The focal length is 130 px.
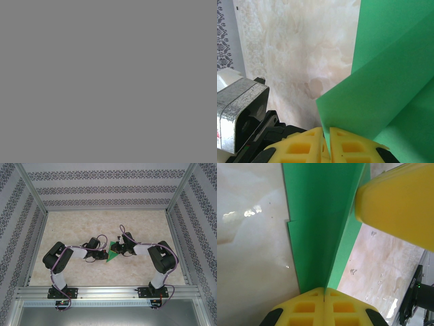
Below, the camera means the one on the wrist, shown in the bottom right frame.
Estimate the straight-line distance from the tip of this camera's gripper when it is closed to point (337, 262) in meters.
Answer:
0.027

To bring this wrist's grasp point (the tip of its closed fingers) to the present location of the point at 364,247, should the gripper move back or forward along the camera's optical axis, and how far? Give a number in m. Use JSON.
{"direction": "forward", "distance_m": 0.049}

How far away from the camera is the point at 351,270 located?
0.129 meters

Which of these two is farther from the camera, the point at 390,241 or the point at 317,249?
the point at 390,241

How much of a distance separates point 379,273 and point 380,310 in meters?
0.068

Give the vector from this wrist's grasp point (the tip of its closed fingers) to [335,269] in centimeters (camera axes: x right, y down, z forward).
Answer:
(0.9, -1.5, 1.4)

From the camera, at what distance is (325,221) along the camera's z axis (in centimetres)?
8.4

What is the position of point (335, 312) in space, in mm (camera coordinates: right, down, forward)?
(6, 30, 61)

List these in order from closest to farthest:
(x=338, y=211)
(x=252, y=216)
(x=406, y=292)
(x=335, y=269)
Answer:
1. (x=252, y=216)
2. (x=338, y=211)
3. (x=335, y=269)
4. (x=406, y=292)

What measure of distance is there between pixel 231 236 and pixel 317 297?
52 millimetres

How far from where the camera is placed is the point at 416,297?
13.41 inches

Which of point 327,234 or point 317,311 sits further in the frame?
point 327,234

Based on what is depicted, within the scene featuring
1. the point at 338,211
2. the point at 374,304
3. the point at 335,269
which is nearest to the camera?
the point at 338,211

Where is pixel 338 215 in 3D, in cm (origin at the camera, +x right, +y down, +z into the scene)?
(1.0, -1.9, 8.4)

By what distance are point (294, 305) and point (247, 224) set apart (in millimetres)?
45

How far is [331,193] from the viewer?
8.0 cm

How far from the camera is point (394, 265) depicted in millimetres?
231

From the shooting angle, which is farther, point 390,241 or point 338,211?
point 390,241

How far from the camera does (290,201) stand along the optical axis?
7.2 centimetres

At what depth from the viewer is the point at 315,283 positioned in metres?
0.092

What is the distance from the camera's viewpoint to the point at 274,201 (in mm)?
67

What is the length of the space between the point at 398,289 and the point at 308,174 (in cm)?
28.1

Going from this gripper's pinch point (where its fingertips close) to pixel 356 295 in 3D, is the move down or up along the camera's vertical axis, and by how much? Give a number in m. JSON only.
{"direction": "down", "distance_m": 0.020}

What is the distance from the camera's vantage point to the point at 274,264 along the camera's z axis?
0.234 feet

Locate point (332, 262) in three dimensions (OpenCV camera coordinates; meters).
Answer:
(0.006, 0.011, 0.091)

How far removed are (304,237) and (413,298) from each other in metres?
0.385

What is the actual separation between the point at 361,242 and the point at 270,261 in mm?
94
